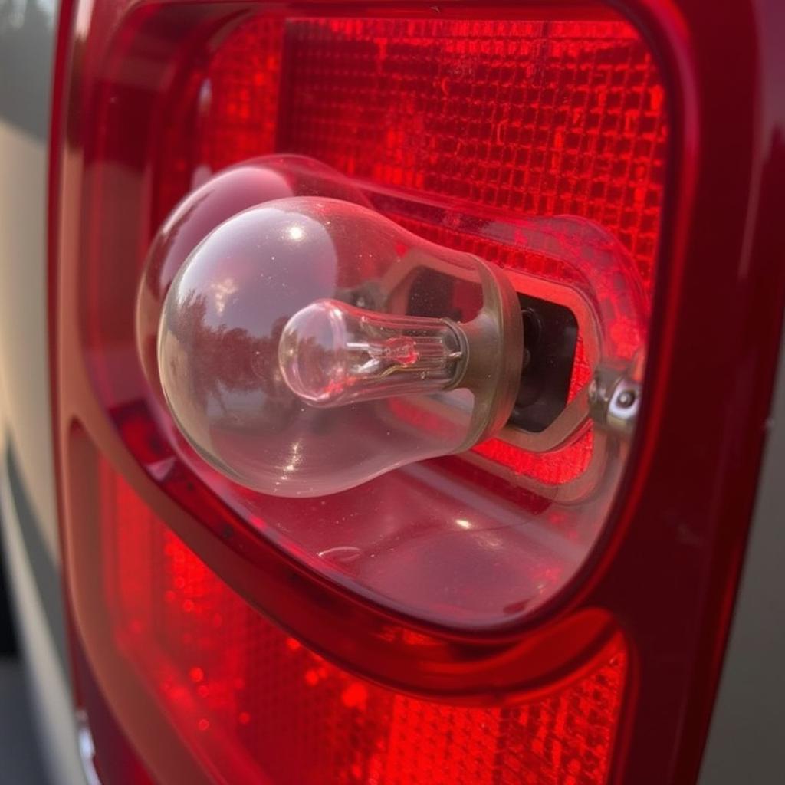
(1) In the real world, how wide is the clear glass bulb at (333, 348)? I need it in metres.
Solution: My estimate is 0.045 metres.
(2) Estimate the camera's range to the clear glass bulb at (333, 348). I need it in metres.
Solution: I'd say 0.220 metres.
(3) Kindly provide the distance between the clear glass bulb at (333, 348) and the metal terminal at (614, 401). I need it in metres.
Solution: The distance is about 0.041 metres.
